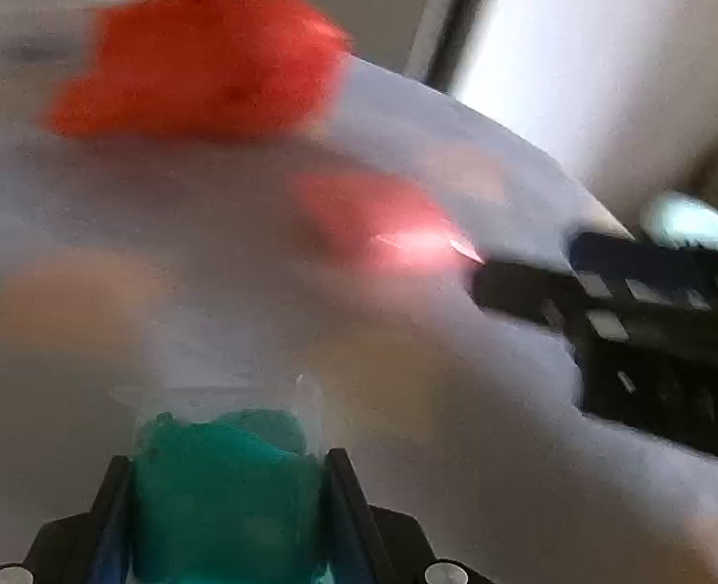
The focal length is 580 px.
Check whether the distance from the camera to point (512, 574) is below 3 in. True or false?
False
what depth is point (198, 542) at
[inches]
3.4 in
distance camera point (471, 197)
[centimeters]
24.1 cm
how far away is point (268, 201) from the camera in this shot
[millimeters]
197 mm
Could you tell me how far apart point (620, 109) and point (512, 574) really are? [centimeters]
110.1 cm
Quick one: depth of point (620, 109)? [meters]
1.023 m
